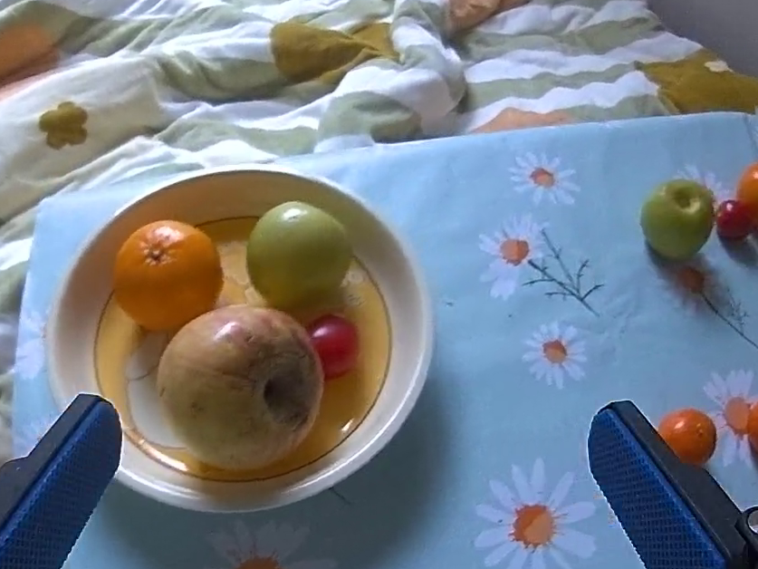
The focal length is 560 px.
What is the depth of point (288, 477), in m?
0.233
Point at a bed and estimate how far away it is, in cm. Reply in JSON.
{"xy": [181, 51], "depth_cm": 71.8}
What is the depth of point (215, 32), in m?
0.749
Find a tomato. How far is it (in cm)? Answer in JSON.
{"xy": [335, 345], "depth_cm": 26.7}
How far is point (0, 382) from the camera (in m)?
0.435
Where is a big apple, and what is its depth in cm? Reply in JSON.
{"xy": [240, 386], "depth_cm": 20.4}
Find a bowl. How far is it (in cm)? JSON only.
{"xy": [72, 323], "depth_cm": 27.1}
